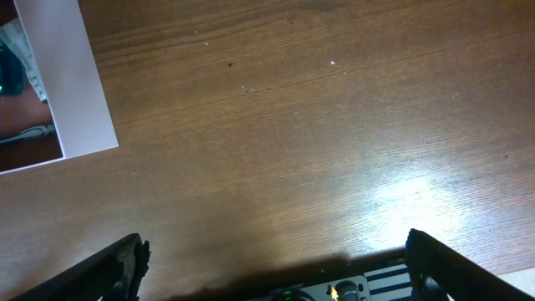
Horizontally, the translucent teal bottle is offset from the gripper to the left.
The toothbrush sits 14.8 in from the gripper's fingertips.
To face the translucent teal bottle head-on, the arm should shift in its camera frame up.
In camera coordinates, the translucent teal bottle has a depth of 12.3 in.
